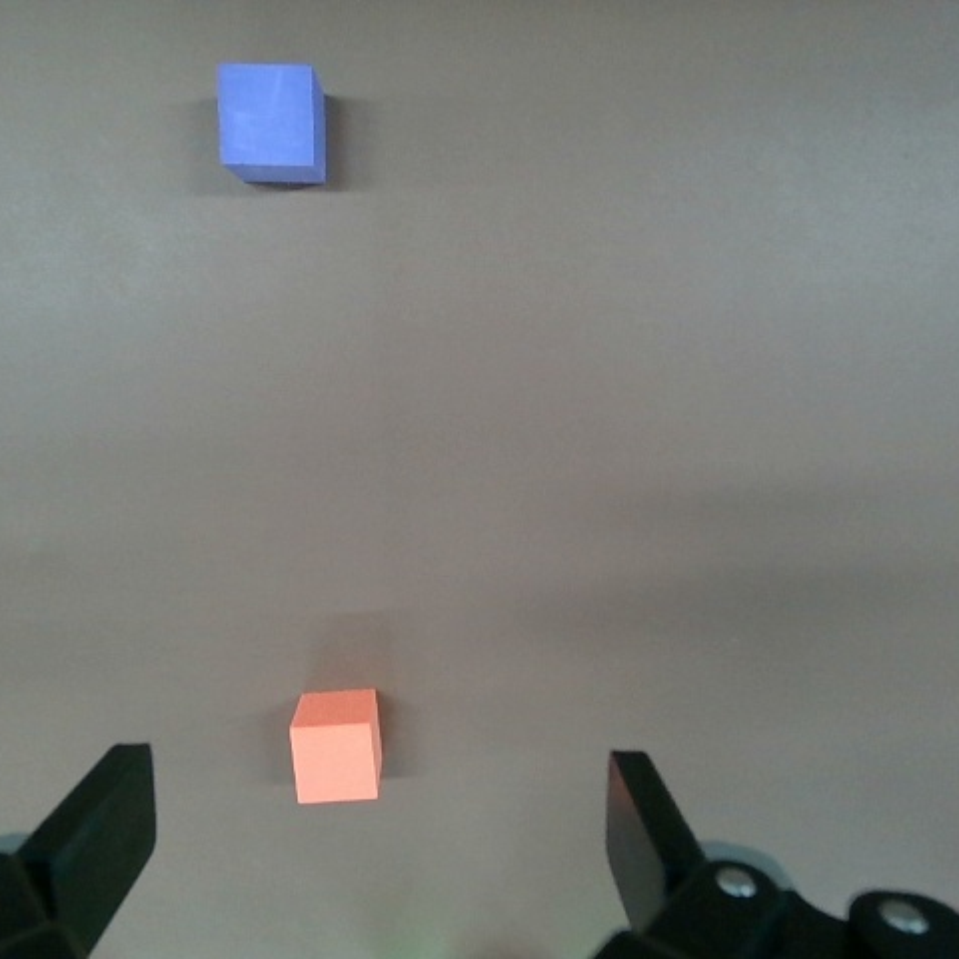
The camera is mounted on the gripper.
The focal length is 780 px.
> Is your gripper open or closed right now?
My gripper is open.
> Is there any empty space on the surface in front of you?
Yes, plenty.
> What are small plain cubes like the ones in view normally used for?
Stacking and building.
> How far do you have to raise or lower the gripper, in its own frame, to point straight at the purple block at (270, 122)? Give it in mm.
248 up
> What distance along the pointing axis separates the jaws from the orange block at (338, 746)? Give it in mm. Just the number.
396
